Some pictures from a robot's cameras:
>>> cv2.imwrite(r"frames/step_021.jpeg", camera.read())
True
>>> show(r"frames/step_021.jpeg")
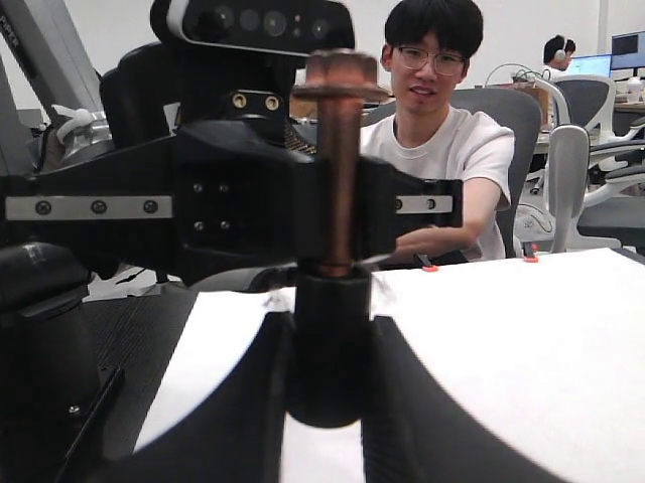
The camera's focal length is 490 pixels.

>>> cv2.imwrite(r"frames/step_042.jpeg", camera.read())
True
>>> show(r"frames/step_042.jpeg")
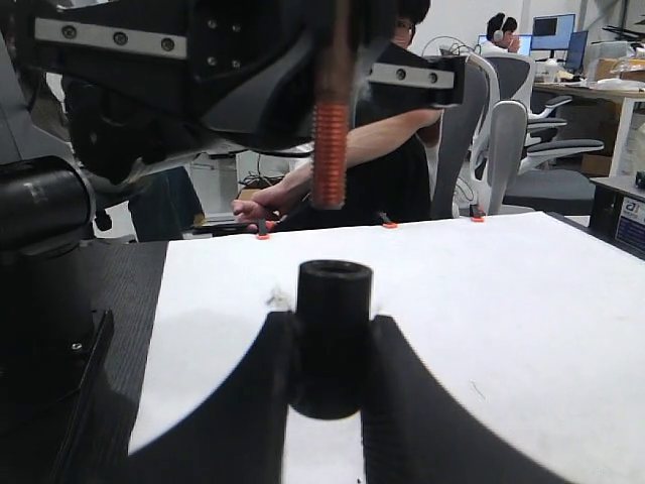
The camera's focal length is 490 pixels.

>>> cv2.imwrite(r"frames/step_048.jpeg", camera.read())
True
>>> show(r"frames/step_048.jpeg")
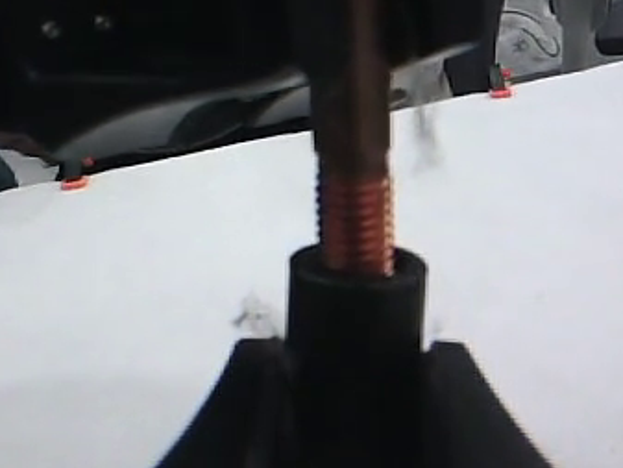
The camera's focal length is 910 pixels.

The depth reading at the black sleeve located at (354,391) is 11 cm.
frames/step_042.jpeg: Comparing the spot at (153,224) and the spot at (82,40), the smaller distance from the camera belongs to the spot at (82,40).
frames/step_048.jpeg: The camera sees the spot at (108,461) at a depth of 40 cm.
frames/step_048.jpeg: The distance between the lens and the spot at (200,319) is 50 cm.
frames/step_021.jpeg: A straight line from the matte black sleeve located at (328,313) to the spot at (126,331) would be 55 cm long.
